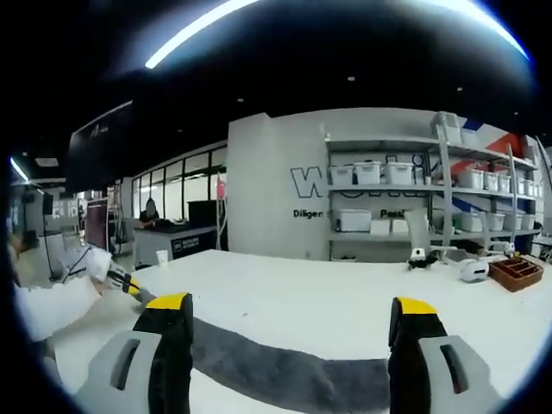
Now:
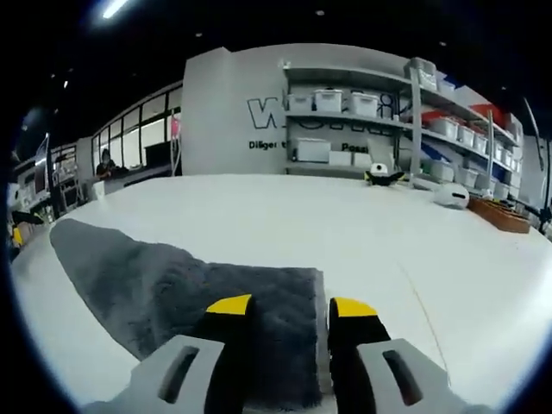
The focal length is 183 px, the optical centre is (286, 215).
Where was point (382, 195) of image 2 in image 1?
[420, 278]
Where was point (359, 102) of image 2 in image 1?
[395, 171]
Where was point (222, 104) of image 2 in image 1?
[266, 172]
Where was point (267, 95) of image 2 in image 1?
[309, 164]
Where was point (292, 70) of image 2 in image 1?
[333, 142]
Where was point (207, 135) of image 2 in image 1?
[253, 201]
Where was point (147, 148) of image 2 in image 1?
[190, 203]
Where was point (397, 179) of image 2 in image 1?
[432, 262]
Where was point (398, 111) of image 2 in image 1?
[429, 171]
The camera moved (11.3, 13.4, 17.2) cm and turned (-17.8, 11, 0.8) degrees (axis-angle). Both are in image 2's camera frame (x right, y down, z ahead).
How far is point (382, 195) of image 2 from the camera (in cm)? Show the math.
Same point in image 1: (420, 278)
Lens distortion: too large to triangulate
Depth by eye ≈ 54.3 cm
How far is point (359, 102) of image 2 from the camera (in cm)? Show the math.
Same point in image 1: (395, 171)
Lens distortion: too large to triangulate
Depth by eye ≈ 148.2 cm
